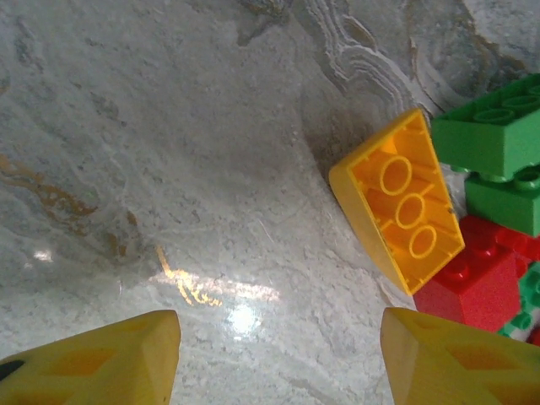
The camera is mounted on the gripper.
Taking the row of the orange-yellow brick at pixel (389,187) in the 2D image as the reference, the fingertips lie below it.
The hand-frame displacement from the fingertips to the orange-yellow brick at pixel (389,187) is 1.5 inches to the right, 1.1 inches up and 1.4 inches forward.
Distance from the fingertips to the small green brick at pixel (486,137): 3.9 inches.
